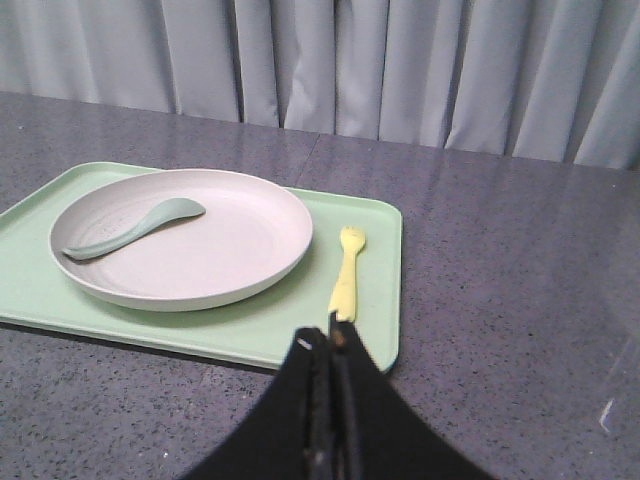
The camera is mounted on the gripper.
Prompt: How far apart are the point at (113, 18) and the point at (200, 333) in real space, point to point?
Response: About 0.594 metres

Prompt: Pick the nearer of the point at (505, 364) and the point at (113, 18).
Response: The point at (505, 364)

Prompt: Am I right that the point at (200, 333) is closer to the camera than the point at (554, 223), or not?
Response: Yes

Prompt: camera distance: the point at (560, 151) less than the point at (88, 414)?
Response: No

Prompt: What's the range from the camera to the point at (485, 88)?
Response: About 0.725 metres

